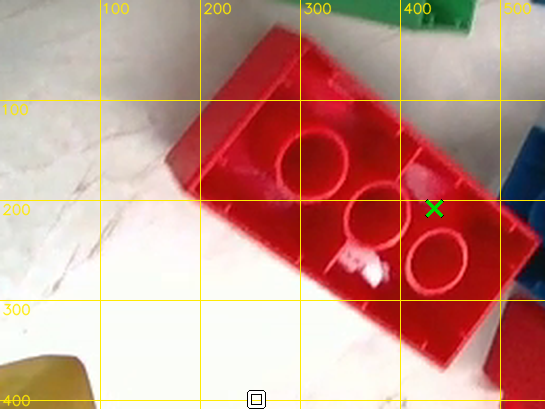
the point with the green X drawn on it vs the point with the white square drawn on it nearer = the point with the green X drawn on it
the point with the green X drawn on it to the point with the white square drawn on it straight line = 6 centimetres
